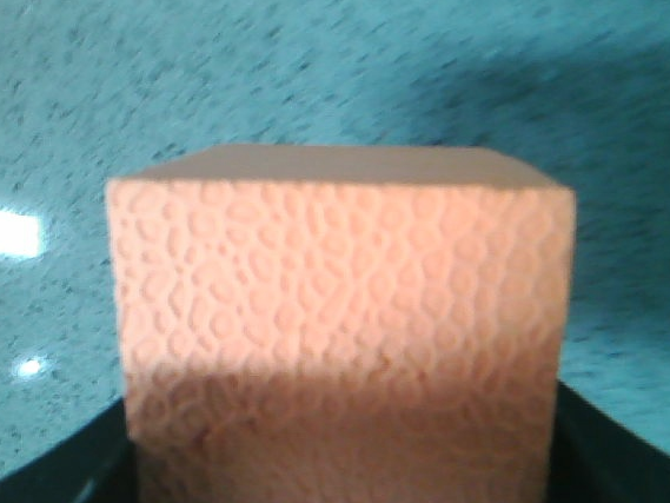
the point at (32, 298) vs the point at (504, 435) nearer	point at (504, 435)
the point at (665, 259) distance from viewpoint (metres)	0.171
nearest to cam (the point at (619, 77)|the point at (296, 318))	point at (296, 318)
est. distance the point at (32, 298) to the point at (363, 447) (metres)	0.215
